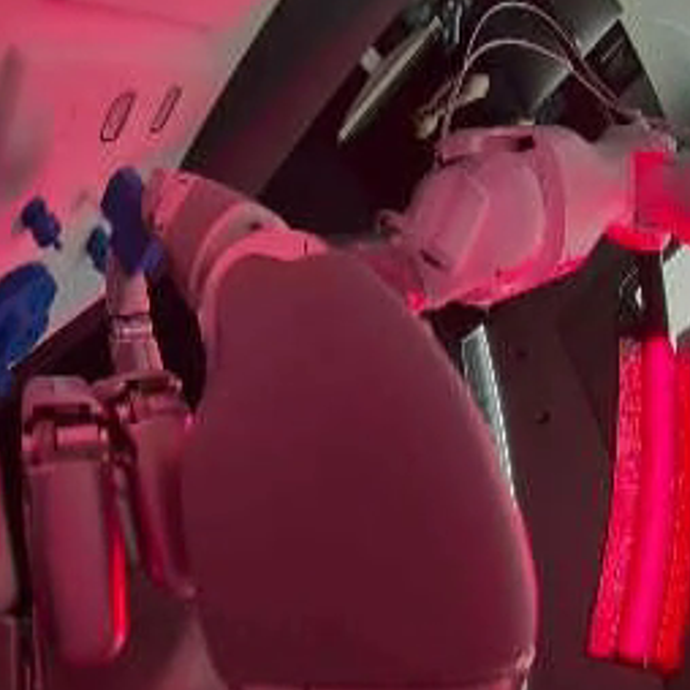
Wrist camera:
camera-to-pixel (433,23) distance (meters): 1.22
larger camera distance pixel (58,267) or pixel (169,25): pixel (58,267)
farther from viewpoint pixel (207,47) vs pixel (150,161): pixel (150,161)
pixel (169,25) / pixel (58,267) distance (meters): 0.14
viewer distance to pixel (186,80) (meters): 0.15
pixel (85,221) depth (meters): 0.17
pixel (207,47) distance from pixel (433,23) (meters): 1.43
